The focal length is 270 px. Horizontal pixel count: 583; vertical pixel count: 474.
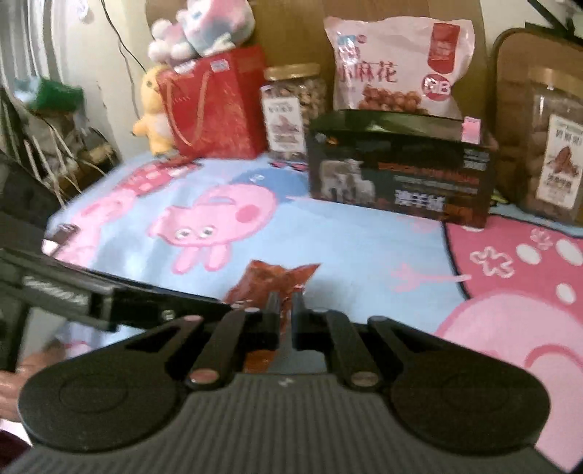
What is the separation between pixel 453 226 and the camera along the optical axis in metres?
0.226

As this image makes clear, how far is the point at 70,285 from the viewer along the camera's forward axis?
84 millimetres

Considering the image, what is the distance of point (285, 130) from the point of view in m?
0.390

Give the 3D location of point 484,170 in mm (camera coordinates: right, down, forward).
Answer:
(175, -56, 187)

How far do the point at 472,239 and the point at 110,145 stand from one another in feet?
2.970

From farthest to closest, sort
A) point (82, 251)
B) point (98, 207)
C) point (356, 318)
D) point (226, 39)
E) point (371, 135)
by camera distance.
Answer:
point (98, 207) > point (226, 39) > point (82, 251) > point (371, 135) > point (356, 318)

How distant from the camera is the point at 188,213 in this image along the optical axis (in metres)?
0.328

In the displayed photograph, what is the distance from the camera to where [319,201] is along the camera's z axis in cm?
29.9

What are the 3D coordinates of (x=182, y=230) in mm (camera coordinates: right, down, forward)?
(-118, -4, 297)

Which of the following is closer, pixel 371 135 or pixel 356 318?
pixel 356 318

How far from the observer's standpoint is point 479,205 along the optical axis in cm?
20.5

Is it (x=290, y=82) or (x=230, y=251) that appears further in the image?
(x=290, y=82)

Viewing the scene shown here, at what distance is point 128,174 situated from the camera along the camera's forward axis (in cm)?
53.2

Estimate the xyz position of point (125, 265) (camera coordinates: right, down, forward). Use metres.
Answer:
(-0.175, 0.034, 0.262)

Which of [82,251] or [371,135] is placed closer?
[371,135]

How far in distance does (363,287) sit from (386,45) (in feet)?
1.093

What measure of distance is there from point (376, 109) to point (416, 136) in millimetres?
142

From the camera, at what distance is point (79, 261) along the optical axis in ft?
0.928

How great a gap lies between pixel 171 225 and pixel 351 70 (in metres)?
0.327

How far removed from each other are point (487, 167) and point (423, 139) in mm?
65

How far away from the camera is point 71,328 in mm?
198

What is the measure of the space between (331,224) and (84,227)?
389 millimetres

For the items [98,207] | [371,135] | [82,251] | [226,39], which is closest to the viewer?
[371,135]
